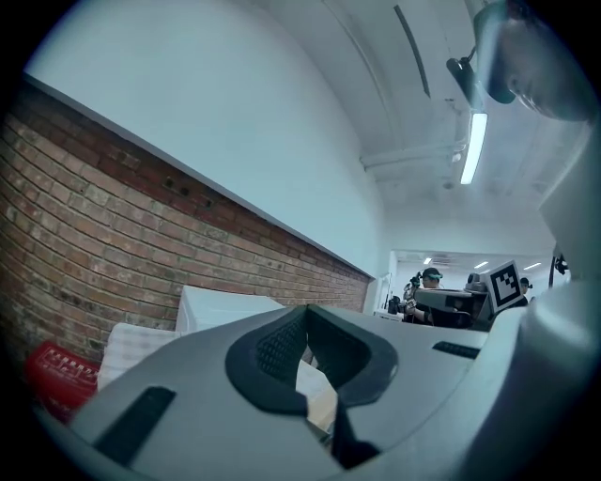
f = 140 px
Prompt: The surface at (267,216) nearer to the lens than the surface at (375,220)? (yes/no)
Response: Yes

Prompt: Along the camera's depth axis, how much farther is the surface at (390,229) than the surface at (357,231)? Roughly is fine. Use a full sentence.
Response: The front-to-back separation from the surface at (357,231) back to the surface at (390,229) is 1.4 m.

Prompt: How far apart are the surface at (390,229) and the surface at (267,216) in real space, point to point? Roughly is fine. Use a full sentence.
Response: The vector from the surface at (390,229) to the surface at (267,216) has a length of 3.3 m.

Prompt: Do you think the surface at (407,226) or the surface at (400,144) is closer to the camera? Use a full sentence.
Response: For the surface at (407,226) versus the surface at (400,144), closer to the camera is the surface at (400,144).

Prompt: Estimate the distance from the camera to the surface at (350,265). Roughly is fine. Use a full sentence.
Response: The z-distance from the camera to the surface at (350,265) is 1.7 m.

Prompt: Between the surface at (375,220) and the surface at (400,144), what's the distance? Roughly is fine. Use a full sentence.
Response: The surface at (375,220) and the surface at (400,144) sit about 1.4 m from each other.

